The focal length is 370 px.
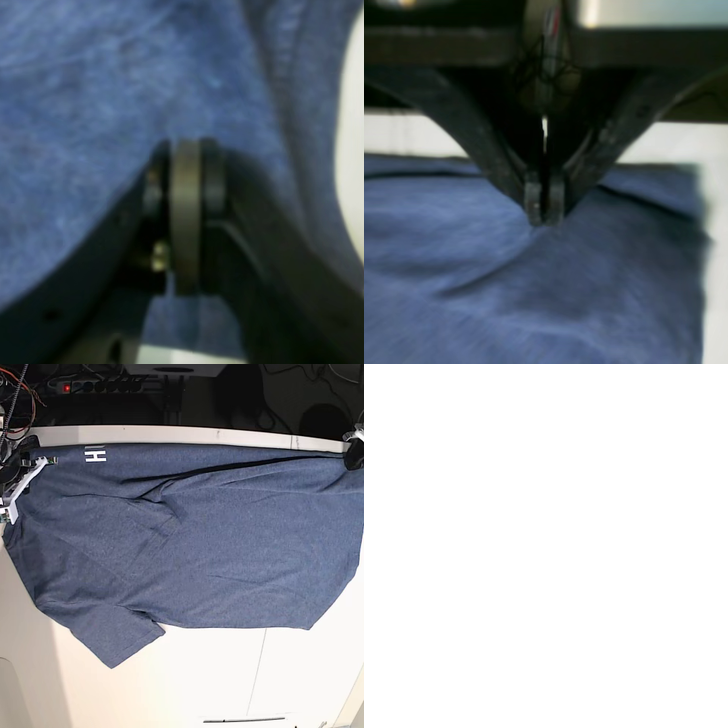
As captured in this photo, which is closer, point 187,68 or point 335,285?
point 335,285

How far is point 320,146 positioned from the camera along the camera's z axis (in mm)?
128

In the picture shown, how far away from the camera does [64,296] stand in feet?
0.204

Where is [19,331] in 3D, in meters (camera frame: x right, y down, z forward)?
(-0.024, 0.022, 0.055)

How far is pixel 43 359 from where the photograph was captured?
0.050 meters

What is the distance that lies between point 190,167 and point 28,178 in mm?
76

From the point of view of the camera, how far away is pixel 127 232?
81 mm

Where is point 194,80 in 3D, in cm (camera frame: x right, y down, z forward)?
(0.4, -3.5, 12.9)

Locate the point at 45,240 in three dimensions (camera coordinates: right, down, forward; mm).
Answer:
(-52, 22, 142)

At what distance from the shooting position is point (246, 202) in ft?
0.287

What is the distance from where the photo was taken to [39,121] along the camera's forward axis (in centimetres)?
13.7

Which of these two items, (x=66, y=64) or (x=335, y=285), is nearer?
(x=335, y=285)

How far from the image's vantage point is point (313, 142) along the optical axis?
0.128 meters

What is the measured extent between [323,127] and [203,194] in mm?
61

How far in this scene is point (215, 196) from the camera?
89 millimetres

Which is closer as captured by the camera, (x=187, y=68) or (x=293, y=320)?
(x=293, y=320)

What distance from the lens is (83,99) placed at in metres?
0.137

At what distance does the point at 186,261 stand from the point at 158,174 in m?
0.023

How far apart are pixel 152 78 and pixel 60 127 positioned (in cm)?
3.8

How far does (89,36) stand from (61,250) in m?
0.079
